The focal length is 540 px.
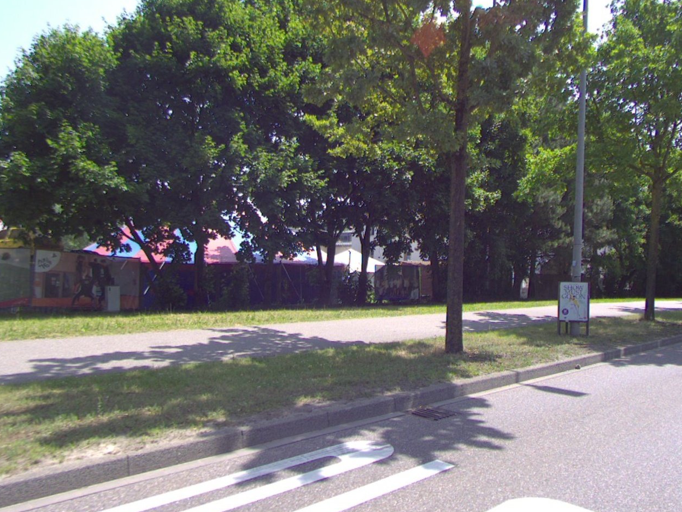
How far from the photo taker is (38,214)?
16438 millimetres

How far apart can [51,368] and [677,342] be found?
12.7 metres

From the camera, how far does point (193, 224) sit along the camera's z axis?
641 inches

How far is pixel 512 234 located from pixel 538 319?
15354 millimetres

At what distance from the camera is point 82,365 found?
23.1 feet

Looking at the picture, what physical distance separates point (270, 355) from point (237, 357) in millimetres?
541

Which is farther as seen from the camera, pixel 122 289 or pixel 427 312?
pixel 122 289

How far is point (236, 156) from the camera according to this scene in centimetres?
1581

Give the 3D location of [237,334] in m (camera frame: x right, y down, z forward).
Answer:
(-1.96, 1.43, 10.17)

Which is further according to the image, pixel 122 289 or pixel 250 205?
pixel 122 289

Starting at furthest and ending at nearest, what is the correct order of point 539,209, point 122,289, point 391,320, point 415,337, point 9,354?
point 539,209 → point 122,289 → point 391,320 → point 415,337 → point 9,354

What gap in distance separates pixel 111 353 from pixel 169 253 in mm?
9564

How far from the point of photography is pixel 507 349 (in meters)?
9.64

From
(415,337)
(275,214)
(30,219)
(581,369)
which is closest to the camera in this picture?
(581,369)

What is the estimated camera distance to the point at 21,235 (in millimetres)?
18195

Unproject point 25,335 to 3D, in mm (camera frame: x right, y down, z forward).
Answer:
(-5306, 1279, 8925)

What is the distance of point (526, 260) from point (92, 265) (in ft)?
77.9

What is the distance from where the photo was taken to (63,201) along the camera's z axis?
50.3ft

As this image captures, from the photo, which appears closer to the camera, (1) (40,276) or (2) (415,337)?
(2) (415,337)

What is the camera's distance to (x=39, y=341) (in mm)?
8474

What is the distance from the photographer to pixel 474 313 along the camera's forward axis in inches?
637

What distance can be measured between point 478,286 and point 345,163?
16.7m

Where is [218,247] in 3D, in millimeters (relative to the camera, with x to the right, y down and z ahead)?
(-6578, -436, 28960)
